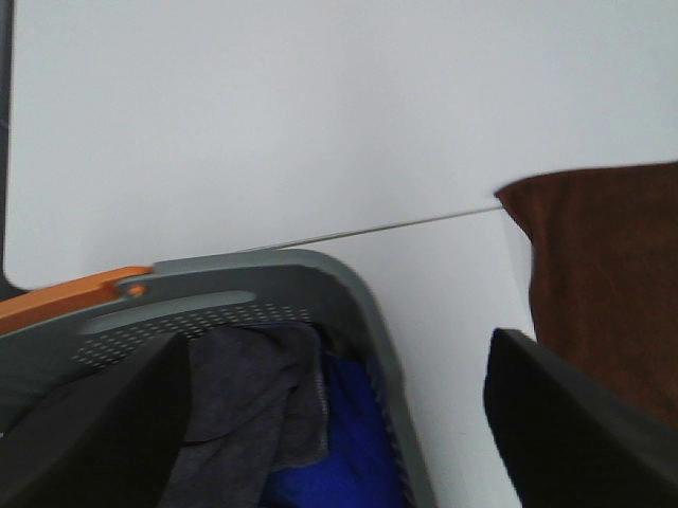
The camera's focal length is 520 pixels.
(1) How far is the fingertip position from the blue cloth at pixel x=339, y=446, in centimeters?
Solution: It measures 28.9 cm.
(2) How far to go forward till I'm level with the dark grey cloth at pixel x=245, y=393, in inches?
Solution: The dark grey cloth at pixel x=245, y=393: 8.4 in.
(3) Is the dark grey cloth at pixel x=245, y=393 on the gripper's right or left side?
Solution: Left, I think.
